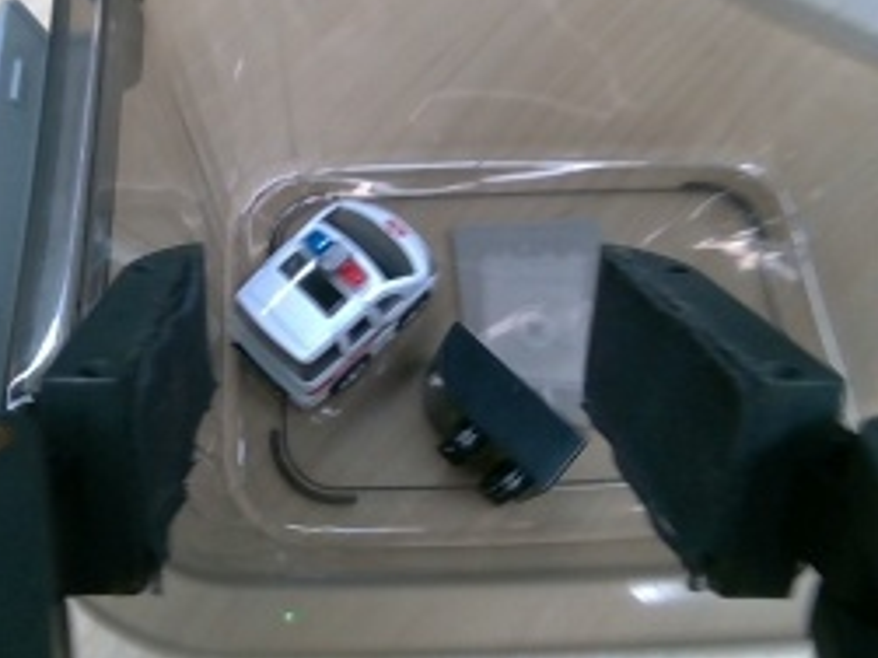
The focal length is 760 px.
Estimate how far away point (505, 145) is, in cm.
27.8
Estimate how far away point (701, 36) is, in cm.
29.9
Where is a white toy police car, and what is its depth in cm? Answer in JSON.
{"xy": [334, 295], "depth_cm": 21.0}
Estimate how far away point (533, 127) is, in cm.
28.1
